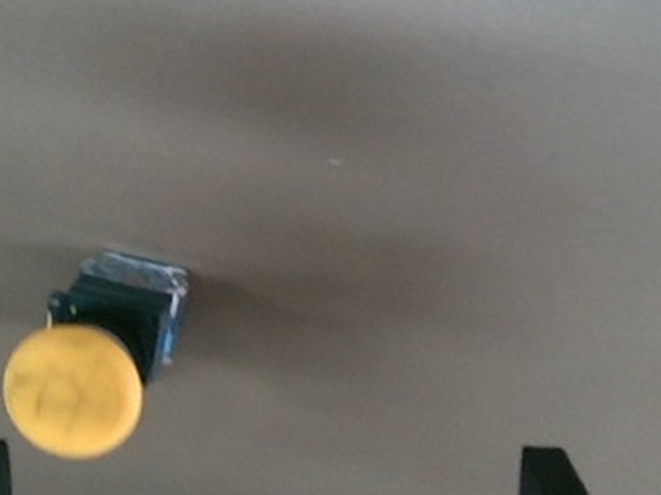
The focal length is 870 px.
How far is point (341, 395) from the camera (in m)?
0.32
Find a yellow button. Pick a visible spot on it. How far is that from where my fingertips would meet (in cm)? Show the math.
Where the fingertips would meet: pixel (273, 469), depth ≈ 16.4 cm
Yellow button: pixel (72, 390), depth ≈ 23.8 cm
Forward = object depth - fingertip depth = 23.8 - 16.4 = 7.4 cm
Right of the fingertips ≈ -6.0 cm
Down from the fingertips ≈ 0.6 cm
Total distance = √(forward² + right² + down²) = √(7.4² + (-6.0)² + 0.6²) = 9.5 cm
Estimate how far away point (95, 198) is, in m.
0.31
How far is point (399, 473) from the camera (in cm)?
32.7
